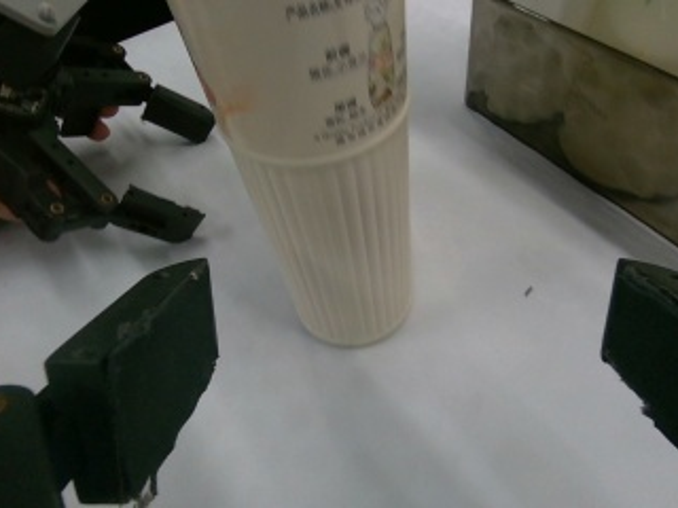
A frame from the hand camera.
What's the camera depth reading for the cream pump bottle seen at [337, 200]? Give it in centimeters.
14.4 cm.

Along the viewing direction, how far away is the surface at [405, 134]? Give it in centimeters.
14.7 cm.

Which one's further back, the surface at [647, 132] or the surface at [604, 170]?
The surface at [604, 170].

I'd like the distance from the camera to the surface at [325, 30]. Give it in centimeters.
10.5 cm.

Which one's nearer, the surface at [378, 303] or the surface at [181, 176]?
The surface at [378, 303].

I'd like the distance from the camera to the surface at [85, 193]. Give it in centimeters.
21.8 cm.

How far off is the cream pump bottle seen at [337, 200] from the surface at [647, 132]? Give it in centimeters.
15.1 cm.

